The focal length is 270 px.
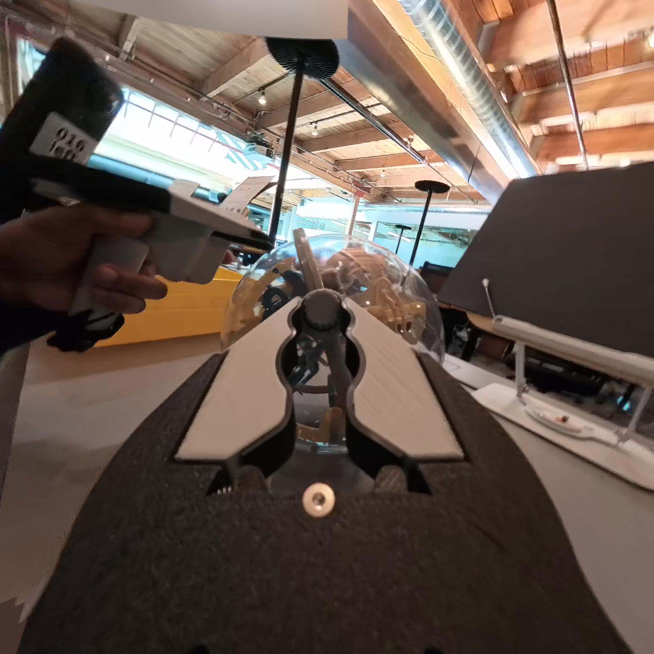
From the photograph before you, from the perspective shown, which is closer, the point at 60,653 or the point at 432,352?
the point at 60,653

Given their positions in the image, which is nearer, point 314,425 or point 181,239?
point 314,425

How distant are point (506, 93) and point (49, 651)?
5196 millimetres

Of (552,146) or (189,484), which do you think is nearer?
(189,484)

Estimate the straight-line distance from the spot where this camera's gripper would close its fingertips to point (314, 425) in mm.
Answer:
78

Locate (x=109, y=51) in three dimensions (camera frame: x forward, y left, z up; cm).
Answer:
(424.9, 336.2, 425.9)

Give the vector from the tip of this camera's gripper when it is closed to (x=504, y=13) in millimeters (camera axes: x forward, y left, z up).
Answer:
(2517, -1725, 3036)

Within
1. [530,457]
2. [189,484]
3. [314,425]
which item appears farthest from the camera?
[530,457]

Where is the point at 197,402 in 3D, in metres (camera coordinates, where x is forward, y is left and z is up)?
(0.077, 0.036, -0.021)

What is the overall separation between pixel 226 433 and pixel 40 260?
0.223 metres

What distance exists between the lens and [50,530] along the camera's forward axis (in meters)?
0.154

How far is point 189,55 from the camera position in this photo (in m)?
4.338

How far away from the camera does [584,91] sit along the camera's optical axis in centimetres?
320.7

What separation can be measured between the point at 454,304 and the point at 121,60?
21.967 feet

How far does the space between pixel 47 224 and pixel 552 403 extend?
753 mm

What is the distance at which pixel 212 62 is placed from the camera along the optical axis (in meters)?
4.400

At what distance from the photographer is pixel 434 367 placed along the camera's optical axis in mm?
90

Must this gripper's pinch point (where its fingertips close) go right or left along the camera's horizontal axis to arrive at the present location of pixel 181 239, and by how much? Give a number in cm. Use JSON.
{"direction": "left", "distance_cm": 10.4}

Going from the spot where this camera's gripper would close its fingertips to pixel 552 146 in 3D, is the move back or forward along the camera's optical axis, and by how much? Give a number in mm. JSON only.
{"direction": "forward", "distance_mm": 4206}

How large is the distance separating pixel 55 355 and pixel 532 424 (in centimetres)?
64.6

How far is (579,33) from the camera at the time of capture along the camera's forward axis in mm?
2336

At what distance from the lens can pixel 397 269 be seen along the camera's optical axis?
7.69 inches

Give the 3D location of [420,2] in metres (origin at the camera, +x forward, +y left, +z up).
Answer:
(1.886, -0.643, 2.233)

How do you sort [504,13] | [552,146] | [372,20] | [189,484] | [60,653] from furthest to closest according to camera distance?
1. [552,146]
2. [504,13]
3. [372,20]
4. [189,484]
5. [60,653]

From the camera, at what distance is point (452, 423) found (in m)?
0.072

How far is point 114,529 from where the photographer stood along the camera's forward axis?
0.051 m

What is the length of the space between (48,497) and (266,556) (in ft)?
0.706
